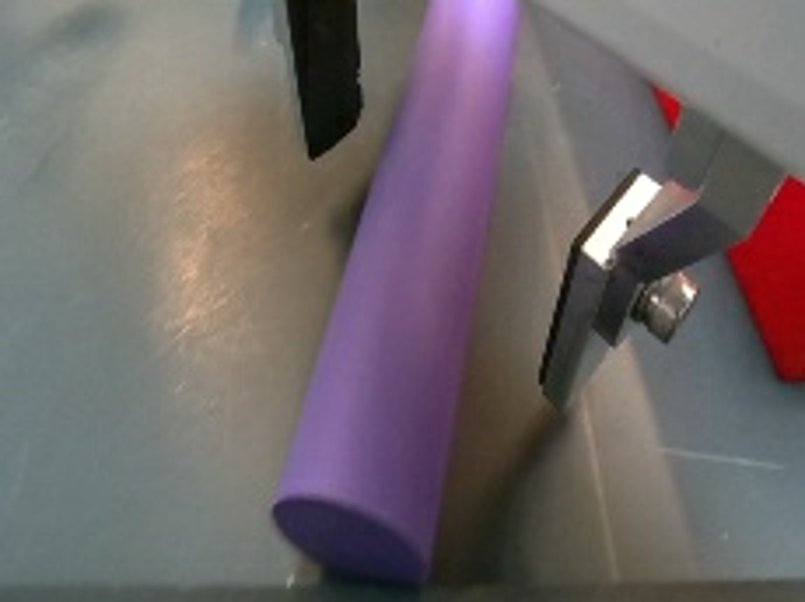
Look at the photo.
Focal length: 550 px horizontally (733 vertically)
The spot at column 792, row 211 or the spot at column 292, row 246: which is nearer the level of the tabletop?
spot at column 292, row 246
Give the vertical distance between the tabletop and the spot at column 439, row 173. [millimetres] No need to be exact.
32
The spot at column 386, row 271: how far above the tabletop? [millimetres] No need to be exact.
32
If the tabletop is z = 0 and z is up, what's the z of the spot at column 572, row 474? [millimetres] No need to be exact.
0
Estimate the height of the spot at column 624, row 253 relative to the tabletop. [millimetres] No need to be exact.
50
